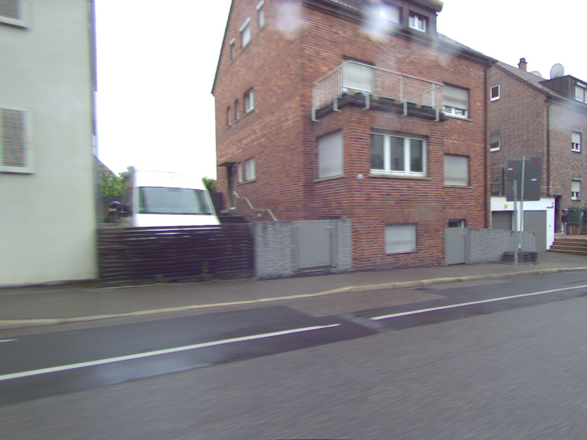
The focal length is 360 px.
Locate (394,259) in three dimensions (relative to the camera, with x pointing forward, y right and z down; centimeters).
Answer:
(1105, 314, 117)

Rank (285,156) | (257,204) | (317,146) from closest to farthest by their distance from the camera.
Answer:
1. (317,146)
2. (285,156)
3. (257,204)

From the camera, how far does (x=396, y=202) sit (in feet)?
35.8

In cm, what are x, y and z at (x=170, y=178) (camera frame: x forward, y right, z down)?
(970, -321, -104)

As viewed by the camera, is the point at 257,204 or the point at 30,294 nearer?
the point at 30,294

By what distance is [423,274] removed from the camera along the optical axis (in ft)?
31.6

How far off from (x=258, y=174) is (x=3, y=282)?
9.25 meters

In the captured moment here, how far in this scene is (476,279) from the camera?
9.78 m

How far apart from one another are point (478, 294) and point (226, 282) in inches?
217

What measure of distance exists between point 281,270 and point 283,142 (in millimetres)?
5307

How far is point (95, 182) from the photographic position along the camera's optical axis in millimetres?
8049

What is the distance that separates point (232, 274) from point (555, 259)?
1422 cm

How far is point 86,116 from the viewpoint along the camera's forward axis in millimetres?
7784

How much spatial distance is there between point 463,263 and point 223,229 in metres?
8.40

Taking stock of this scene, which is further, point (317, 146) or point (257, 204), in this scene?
point (257, 204)

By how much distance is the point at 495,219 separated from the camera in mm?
17359

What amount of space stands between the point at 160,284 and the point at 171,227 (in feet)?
3.92

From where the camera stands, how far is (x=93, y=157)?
8.00m

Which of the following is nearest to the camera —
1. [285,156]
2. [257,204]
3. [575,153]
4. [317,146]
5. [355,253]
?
[355,253]

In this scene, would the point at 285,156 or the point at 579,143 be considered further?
the point at 579,143

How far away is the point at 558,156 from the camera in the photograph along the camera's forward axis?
20.4m

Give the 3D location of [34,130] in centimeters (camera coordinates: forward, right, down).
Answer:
(735, -503, -166)

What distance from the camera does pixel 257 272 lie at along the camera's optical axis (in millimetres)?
8876
